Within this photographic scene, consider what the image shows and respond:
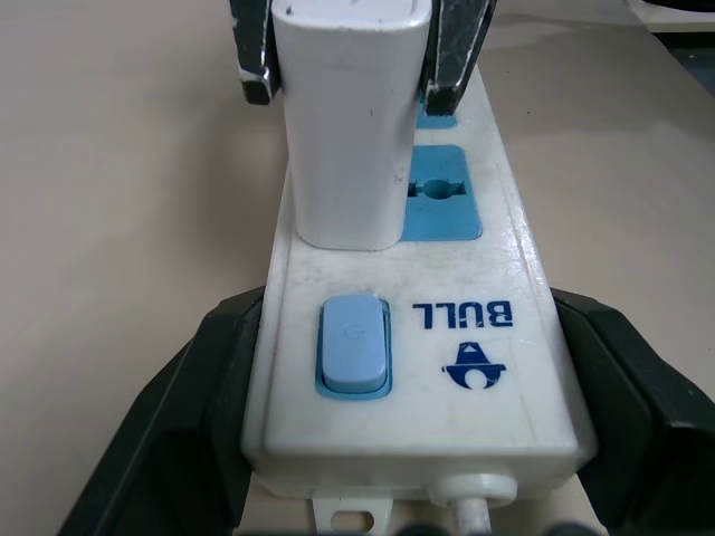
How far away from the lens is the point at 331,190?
8.3 centimetres

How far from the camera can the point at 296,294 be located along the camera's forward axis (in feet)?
0.288

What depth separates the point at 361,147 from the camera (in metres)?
0.074

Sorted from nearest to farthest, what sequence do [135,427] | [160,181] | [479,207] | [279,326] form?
1. [135,427]
2. [279,326]
3. [479,207]
4. [160,181]

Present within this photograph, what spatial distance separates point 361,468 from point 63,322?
0.093m

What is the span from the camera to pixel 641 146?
0.559ft

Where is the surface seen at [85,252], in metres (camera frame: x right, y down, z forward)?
(-0.082, -0.005, 0.131)

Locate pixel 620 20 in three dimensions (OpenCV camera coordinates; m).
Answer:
(0.143, -0.136, 0.236)

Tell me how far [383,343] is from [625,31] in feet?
0.807

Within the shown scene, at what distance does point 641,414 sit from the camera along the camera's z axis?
6.1 cm

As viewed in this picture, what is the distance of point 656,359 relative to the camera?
6.7 cm

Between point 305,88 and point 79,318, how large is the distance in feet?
0.305

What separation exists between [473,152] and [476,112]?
0.020 meters

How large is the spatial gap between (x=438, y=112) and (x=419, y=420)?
1.93 inches

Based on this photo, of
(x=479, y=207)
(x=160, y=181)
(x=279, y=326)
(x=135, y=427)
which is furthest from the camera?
(x=160, y=181)

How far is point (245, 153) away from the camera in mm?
160

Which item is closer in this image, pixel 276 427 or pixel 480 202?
pixel 276 427

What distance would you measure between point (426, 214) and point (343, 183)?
0.027 meters

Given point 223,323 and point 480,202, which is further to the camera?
point 480,202

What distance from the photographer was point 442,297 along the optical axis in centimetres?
8.7

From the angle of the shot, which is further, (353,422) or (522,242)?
(522,242)

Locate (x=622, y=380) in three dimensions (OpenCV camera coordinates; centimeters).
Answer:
(4.0, 1.7, 6.5)

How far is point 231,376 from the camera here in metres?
0.070
